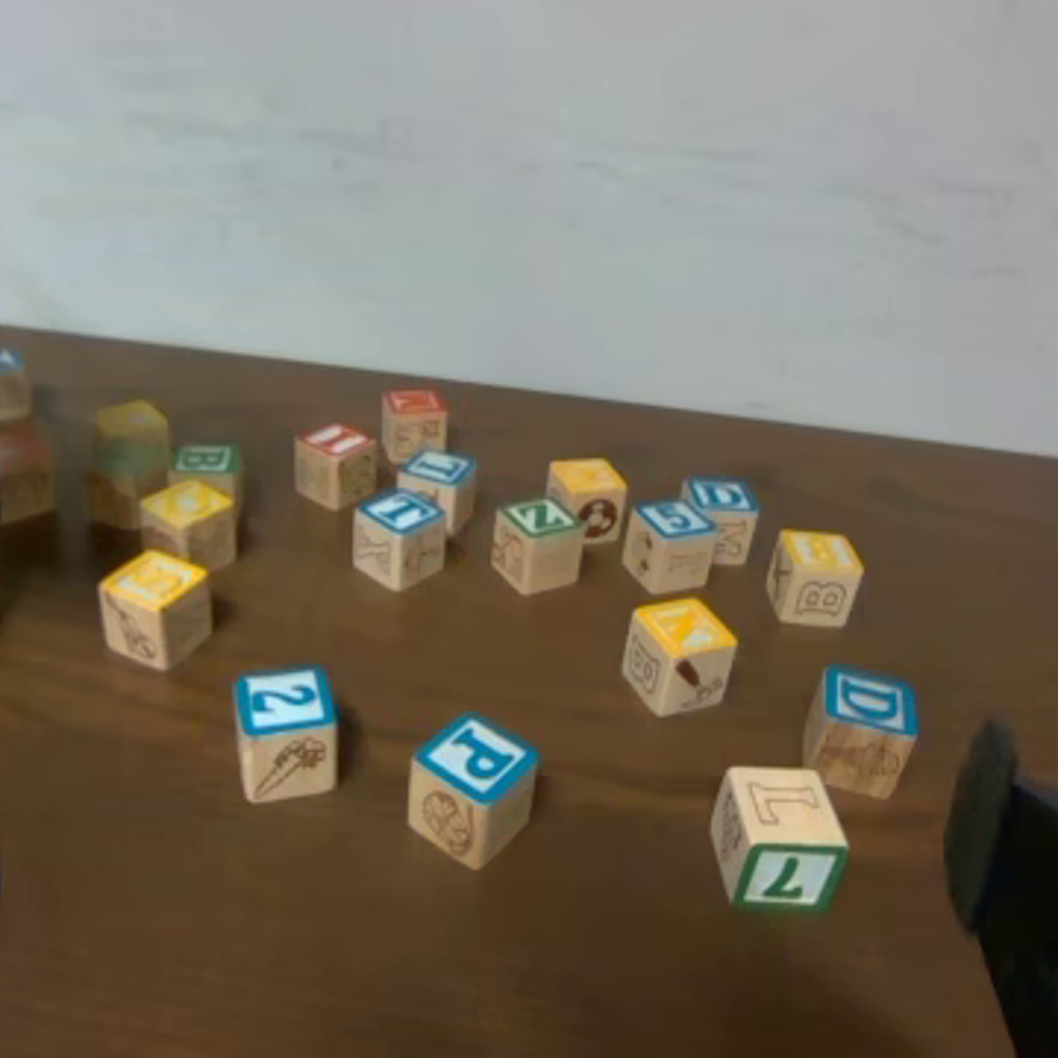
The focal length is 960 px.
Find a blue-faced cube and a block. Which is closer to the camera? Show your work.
Blue-faced cube: at (862, 718), depth ~ 32.5 cm
Block: at (477, 765), depth ~ 29.3 cm
Compare the depths: 29.3 < 32.5
Closer: block
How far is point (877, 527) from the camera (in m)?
0.504
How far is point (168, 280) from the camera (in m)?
0.622
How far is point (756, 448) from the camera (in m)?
0.574
